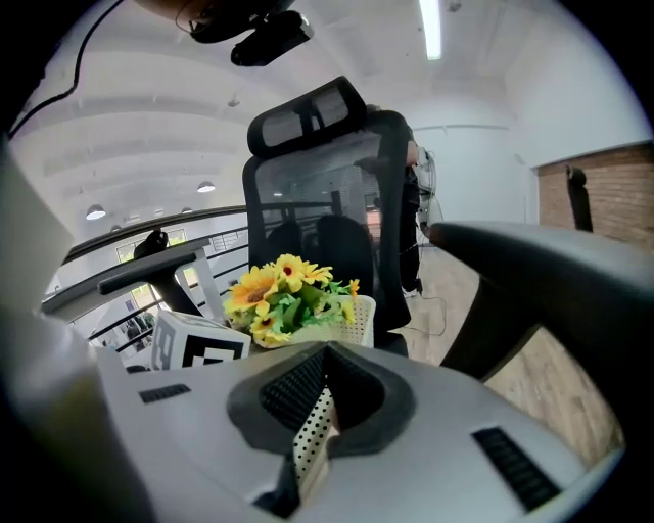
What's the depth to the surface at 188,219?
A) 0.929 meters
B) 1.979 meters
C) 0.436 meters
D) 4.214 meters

A

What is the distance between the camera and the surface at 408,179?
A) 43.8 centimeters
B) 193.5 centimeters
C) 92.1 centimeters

C

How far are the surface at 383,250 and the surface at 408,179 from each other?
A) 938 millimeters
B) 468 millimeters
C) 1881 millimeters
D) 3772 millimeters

A

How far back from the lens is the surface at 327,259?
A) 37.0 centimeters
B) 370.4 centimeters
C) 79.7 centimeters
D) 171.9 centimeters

A

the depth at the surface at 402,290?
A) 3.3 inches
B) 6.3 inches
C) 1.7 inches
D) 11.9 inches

D

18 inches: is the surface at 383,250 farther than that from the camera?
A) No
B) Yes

A

